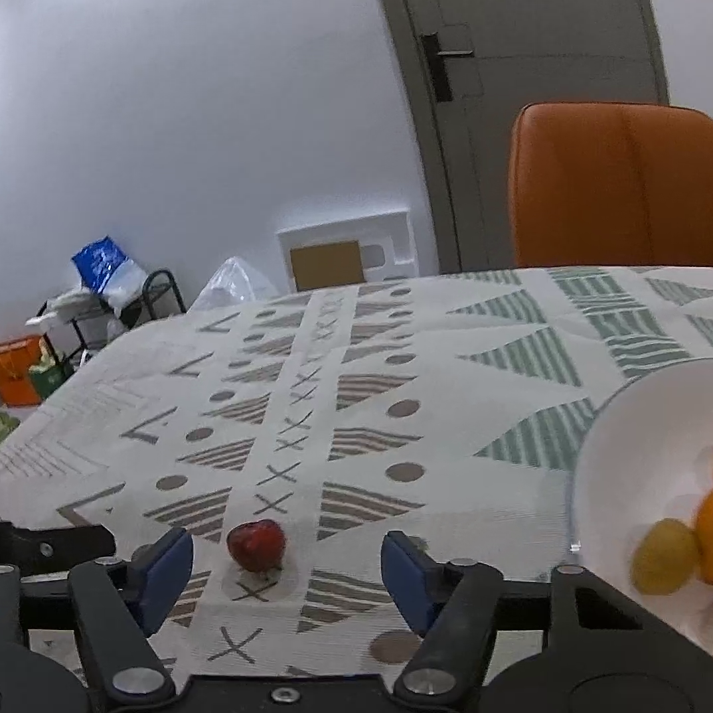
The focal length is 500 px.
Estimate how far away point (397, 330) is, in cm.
35.8
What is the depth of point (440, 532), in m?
0.20
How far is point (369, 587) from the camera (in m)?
0.19
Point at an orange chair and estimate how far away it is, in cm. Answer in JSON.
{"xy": [643, 188], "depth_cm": 50.8}
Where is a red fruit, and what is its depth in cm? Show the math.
Position in the image: (256, 544)
Endpoints: (229, 554), (285, 543)
Apparent span = sqrt((285 - 229)^2 + (554 - 543)^2) = 57 px
True span: about 2.4 cm
Distance = focal length * true span / apparent span = 500 * 2.4 / 57 = 21.1 cm
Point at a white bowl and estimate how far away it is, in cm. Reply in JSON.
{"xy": [623, 433], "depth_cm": 16.9}
